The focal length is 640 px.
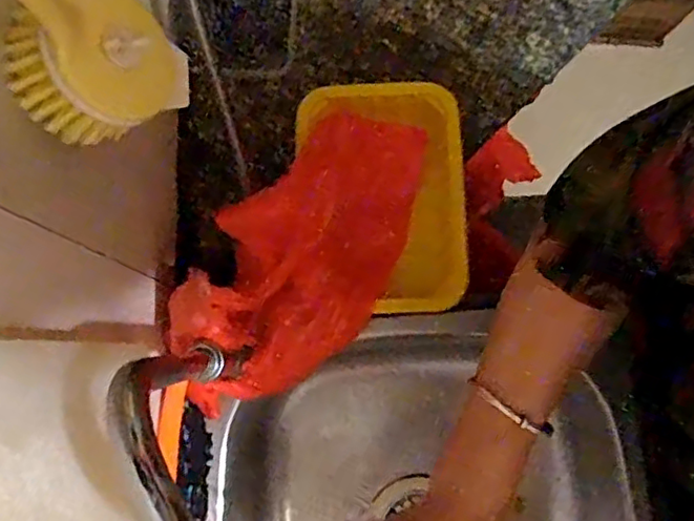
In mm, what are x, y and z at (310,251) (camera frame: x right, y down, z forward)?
(-31, -7, 535)

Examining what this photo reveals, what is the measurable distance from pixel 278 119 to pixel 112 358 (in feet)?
0.96

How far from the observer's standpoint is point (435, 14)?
59.5 cm

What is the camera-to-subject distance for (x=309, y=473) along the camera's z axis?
65.1cm

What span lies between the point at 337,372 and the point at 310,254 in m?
0.17

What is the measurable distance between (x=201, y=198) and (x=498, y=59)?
11.70 inches

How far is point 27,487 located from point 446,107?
1.377ft

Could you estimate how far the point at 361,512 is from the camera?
64.5 cm

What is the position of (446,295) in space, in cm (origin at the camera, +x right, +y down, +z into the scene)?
(8.3, 2.9, 53.1)

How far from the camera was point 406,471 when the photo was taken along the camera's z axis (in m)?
0.65

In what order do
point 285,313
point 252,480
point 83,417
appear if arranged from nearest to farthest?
point 83,417 → point 285,313 → point 252,480

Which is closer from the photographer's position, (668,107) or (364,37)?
(668,107)

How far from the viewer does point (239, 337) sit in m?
0.50

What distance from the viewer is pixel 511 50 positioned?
23.05 inches

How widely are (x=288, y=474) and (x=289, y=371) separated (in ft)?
0.56

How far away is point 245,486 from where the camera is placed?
25.10 inches

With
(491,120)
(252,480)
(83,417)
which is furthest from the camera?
(252,480)

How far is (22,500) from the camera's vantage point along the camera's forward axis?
0.27m

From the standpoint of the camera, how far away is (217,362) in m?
0.46

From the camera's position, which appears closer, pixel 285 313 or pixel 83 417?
pixel 83 417

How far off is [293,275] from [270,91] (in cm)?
17.5

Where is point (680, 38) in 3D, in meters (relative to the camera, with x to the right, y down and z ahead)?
(0.758, -0.504, 1.448)
